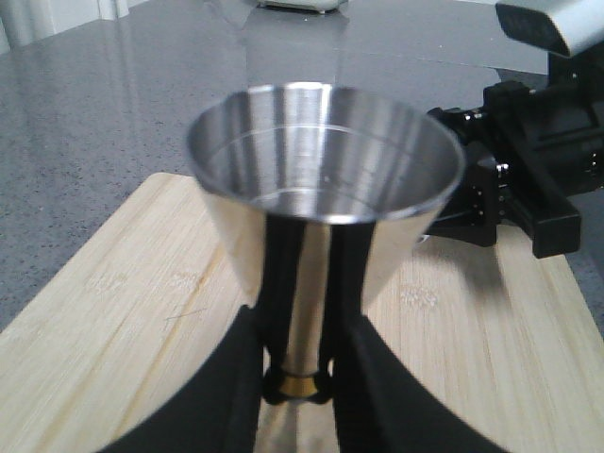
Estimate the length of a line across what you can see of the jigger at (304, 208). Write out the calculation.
Physical size ≈ 7.0 cm
Opposite edges: (304, 83), (304, 400)
Size in pixels = 400 - 83 = 317 px
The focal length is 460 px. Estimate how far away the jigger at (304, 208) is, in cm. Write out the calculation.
Depth = focal length × physical size / size in pixels = 460 × 7.0 / 317 = 10.2 cm
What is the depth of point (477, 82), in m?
0.631
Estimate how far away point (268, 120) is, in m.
0.102
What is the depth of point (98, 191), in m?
0.343
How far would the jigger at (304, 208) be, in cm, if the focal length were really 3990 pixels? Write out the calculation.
Depth = focal length × physical size / size in pixels = 3990 × 7.0 / 317 = 88.1 cm
